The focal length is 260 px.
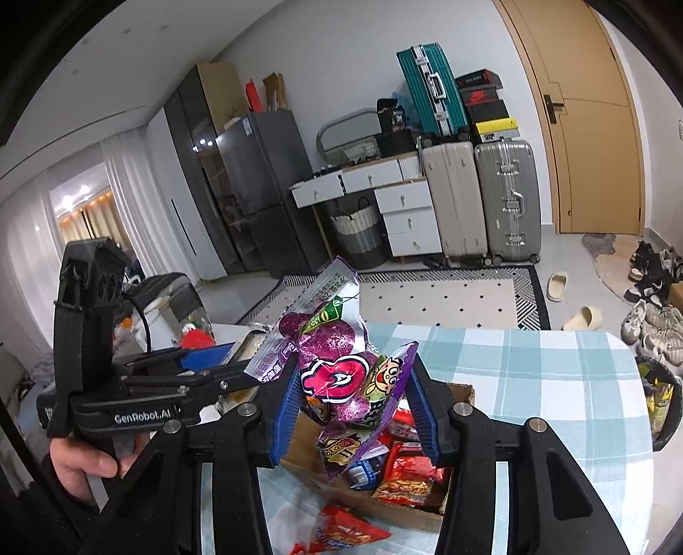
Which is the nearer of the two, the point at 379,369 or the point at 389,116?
the point at 379,369

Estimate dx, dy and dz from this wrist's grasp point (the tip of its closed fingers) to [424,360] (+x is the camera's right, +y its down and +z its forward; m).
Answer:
(0.131, 0.084, 0.327)

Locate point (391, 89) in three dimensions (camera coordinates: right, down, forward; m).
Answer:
(0.318, -1.672, 1.637)

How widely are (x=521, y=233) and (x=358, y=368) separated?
68.06 inches

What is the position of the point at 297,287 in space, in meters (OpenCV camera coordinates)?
(-0.449, -0.054, 2.088)

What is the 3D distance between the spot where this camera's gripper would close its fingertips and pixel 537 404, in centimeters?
31.7

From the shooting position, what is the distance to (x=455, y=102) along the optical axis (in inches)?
47.49

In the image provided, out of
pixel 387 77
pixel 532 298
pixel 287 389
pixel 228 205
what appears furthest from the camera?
pixel 228 205

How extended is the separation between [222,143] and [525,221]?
2534 millimetres

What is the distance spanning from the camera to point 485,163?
127.3cm

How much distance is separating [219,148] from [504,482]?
2.748 metres

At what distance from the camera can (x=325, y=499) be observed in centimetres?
27.8

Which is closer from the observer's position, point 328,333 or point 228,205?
point 328,333

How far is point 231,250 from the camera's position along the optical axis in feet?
8.802

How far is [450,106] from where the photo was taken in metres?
1.235

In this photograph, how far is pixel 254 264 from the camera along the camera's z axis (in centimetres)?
262.2

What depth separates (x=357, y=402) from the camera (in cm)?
10.7

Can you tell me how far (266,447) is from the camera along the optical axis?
0.064 m

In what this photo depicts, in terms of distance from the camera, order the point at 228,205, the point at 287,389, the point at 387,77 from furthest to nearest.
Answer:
the point at 228,205 > the point at 387,77 > the point at 287,389

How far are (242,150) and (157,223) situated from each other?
177.6cm

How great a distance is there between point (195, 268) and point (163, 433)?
367.5 cm

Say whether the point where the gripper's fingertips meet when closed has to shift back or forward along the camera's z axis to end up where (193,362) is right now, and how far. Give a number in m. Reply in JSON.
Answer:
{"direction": "forward", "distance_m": 0.058}

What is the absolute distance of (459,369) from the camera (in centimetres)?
39.3

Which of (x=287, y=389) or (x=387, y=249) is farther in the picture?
(x=387, y=249)

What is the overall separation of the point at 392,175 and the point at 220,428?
1.738m

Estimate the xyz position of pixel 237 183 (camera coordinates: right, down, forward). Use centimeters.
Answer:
(-105.2, -101.2, 207.8)

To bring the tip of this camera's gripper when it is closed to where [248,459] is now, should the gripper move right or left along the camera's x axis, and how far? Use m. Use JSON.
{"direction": "left", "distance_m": 0.029}
